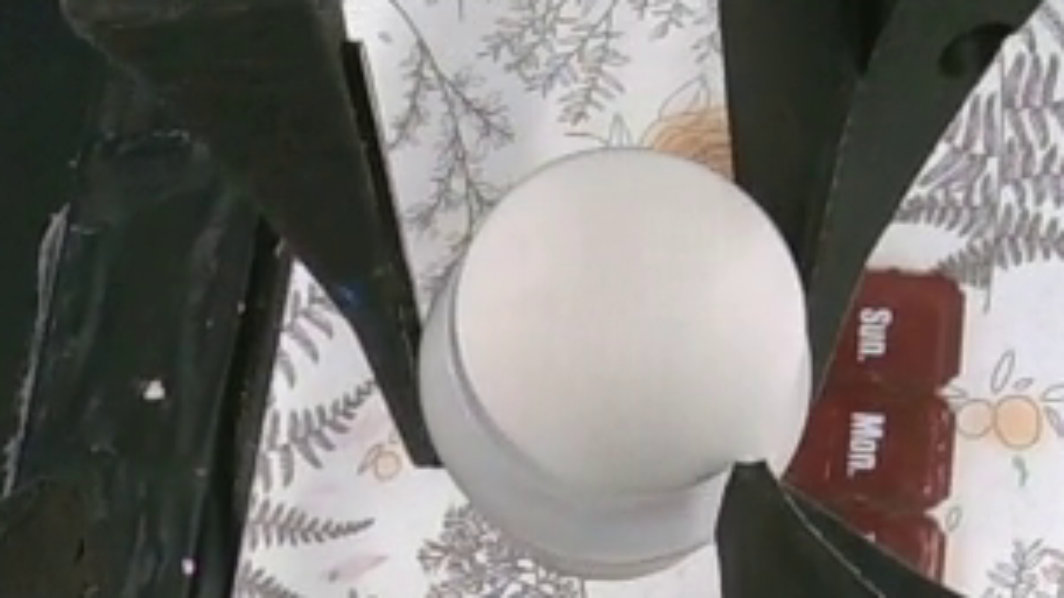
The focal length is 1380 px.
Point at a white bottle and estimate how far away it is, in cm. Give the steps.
Location: (614, 337)
Edges: (475, 501), (762, 215)
Size in the image = sqrt((762 - 475)**2 + (501 - 215)**2) = 405 px
Real size ~ 4.6 cm
Distance = focal length * real size / size in the image = 1380 * 4.6 / 405 = 15.7 cm
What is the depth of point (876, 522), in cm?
31.9
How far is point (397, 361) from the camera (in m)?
0.190
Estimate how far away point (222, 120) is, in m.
0.146
